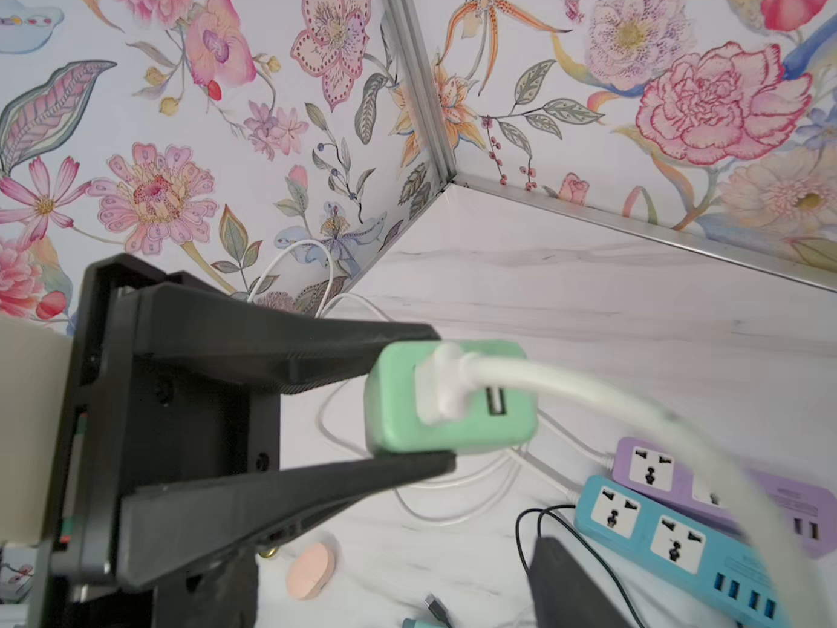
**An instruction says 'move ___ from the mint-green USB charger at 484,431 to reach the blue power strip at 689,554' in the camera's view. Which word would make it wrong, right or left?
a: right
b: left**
b

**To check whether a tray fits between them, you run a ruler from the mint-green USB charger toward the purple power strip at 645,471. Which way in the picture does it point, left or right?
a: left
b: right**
b

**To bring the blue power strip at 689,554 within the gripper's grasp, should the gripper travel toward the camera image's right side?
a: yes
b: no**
a

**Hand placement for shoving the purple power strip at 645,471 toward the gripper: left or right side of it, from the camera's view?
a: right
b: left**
a

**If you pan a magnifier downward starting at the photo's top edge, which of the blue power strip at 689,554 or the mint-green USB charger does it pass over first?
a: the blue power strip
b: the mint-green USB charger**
b

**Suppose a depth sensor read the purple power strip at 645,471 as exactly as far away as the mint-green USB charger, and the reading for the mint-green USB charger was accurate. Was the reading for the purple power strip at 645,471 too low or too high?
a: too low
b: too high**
a

